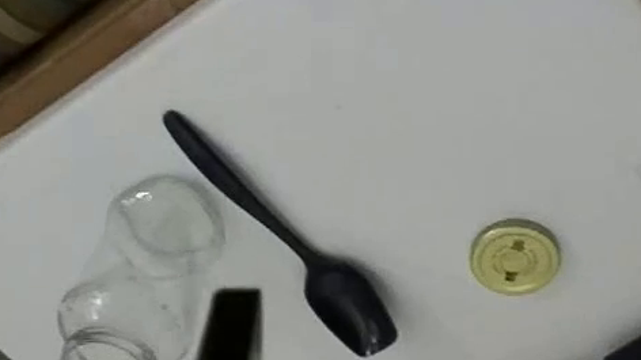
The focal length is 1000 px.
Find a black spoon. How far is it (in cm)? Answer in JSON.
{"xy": [345, 302], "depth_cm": 77.2}
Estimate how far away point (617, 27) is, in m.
0.642
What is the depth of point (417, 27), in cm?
65.9
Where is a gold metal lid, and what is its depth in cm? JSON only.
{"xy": [514, 254], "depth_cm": 75.3}
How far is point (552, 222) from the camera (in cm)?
73.8
